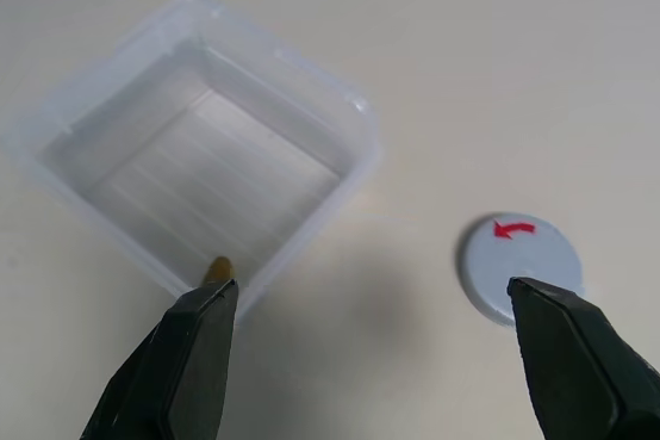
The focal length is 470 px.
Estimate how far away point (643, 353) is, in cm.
18.9
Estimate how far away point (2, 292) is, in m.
0.19
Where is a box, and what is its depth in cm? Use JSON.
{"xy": [200, 161], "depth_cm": 21.7}
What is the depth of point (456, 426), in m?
0.17
